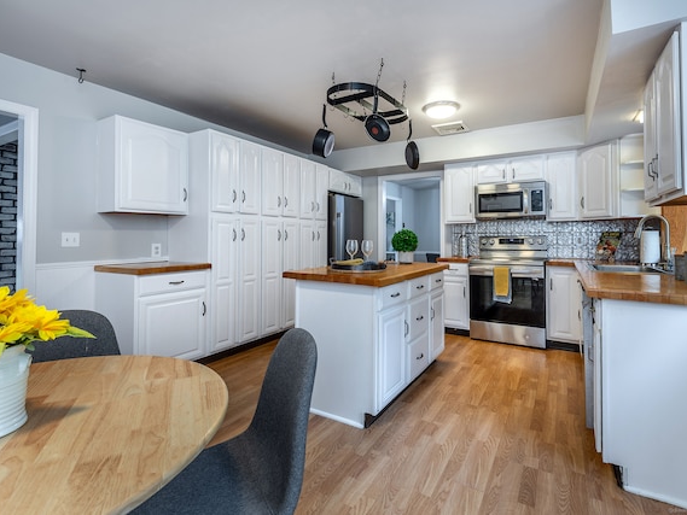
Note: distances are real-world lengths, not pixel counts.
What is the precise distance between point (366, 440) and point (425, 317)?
110 centimetres

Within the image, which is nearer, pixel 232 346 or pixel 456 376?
pixel 456 376

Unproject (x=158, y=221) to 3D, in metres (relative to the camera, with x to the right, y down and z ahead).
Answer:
(-1.74, -0.34, 3.58)

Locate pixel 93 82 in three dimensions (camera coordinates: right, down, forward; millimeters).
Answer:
(-2010, -1409, 3052)

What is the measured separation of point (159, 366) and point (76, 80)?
2.91 m

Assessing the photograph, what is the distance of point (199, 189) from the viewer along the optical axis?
11.1ft

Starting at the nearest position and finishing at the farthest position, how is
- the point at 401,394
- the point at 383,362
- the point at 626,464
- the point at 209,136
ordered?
the point at 626,464 → the point at 383,362 → the point at 401,394 → the point at 209,136

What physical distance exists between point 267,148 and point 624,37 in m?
2.97

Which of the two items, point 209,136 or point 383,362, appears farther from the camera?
point 209,136

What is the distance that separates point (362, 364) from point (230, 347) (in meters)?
1.85

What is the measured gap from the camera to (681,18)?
5.45 ft

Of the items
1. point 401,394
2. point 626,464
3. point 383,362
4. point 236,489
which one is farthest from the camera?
point 401,394

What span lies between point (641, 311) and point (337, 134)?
11.9ft

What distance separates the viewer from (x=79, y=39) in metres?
2.40

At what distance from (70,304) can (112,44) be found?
6.35 feet

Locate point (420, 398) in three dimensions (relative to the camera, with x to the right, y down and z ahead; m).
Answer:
(0.54, 0.98, 2.64)

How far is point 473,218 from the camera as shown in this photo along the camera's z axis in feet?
14.7

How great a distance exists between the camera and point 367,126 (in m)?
2.59

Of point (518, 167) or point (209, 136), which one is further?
point (518, 167)

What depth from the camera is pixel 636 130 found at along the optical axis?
3.37 meters

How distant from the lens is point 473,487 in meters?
1.69

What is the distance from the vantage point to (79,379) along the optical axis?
1.08m

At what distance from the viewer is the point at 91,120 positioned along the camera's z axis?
3.05m
